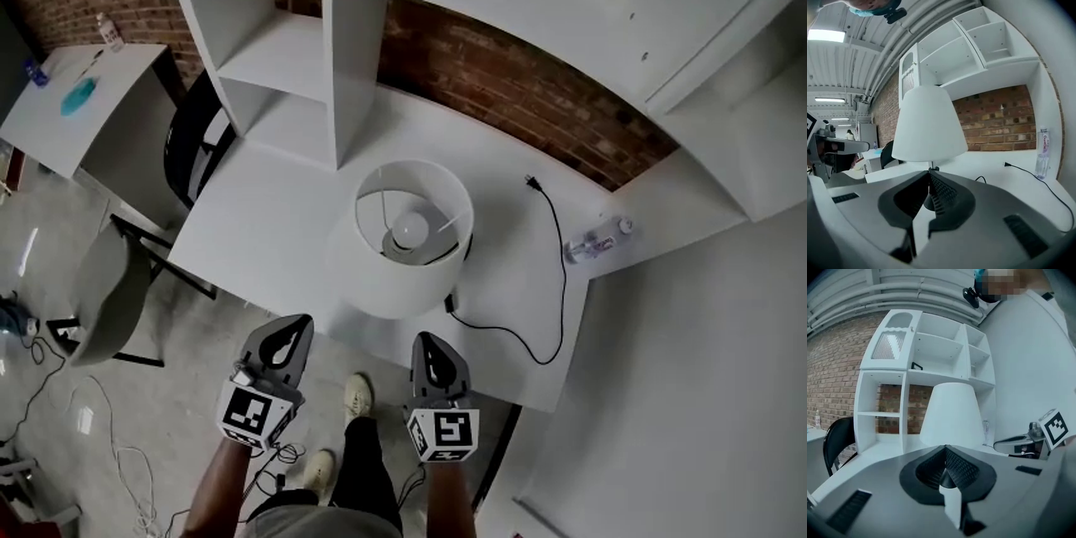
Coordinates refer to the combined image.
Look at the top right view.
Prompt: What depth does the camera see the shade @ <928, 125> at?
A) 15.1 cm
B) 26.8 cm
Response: A) 15.1 cm

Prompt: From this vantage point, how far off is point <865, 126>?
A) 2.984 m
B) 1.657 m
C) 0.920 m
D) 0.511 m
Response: B) 1.657 m

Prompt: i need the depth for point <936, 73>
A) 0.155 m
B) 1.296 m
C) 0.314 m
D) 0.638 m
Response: D) 0.638 m

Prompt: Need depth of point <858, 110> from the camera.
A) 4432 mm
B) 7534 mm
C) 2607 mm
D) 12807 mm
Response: C) 2607 mm

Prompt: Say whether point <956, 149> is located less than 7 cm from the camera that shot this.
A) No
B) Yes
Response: A) No

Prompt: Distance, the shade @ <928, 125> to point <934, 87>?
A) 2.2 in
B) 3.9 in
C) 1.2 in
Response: B) 3.9 in

